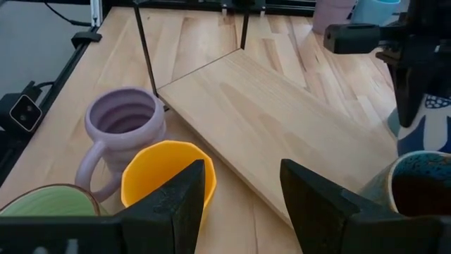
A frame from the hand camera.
- Scanning this photo from bottom to top, which of the orange mug at pixel (162, 159) or the teal mug at pixel (61, 200) do you reach last?
- the orange mug
- When passing the orange mug at pixel (162, 159) over to the teal mug at pixel (61, 200), does the object travel leftward in the photo?
- yes
- Where would the teal mug at pixel (61, 200) land, top or bottom, once the image is given a quarter-turn counterclockwise?
- bottom
